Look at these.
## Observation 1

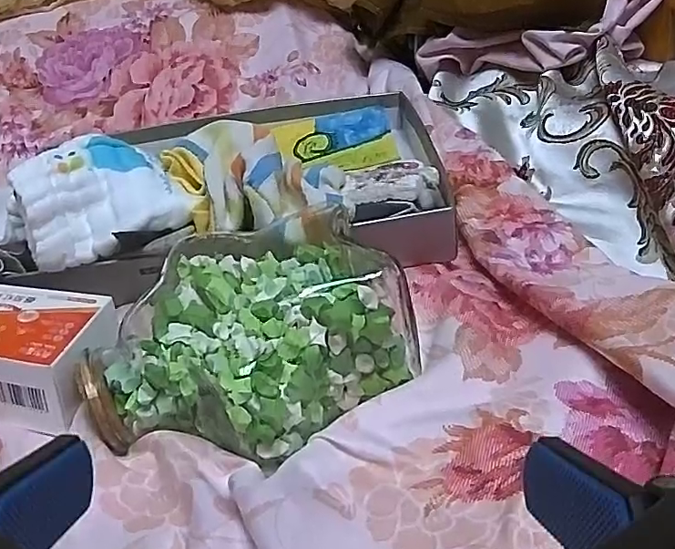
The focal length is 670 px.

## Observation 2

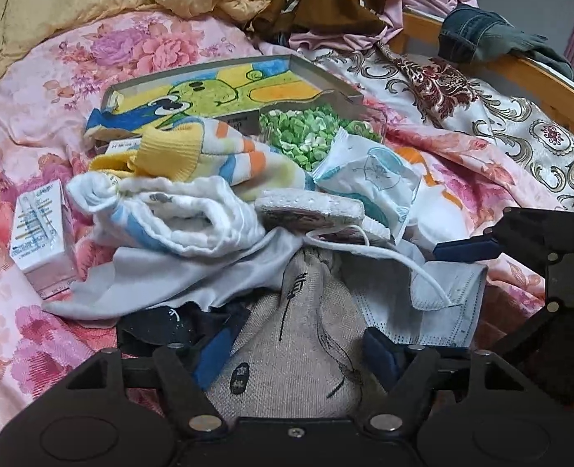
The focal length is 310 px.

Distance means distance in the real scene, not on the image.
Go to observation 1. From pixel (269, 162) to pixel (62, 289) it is 153 mm.
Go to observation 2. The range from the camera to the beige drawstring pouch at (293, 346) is 134 mm.
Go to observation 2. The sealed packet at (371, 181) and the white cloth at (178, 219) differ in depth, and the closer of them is the white cloth.
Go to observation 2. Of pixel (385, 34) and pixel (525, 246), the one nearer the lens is pixel (525, 246).
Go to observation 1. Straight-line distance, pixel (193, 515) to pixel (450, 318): 171 mm.
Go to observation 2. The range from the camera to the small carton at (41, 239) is 180 mm.
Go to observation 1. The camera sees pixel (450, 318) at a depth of 360 mm.
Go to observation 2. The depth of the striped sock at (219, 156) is 169 mm.
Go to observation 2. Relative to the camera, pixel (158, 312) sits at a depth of 150 mm.
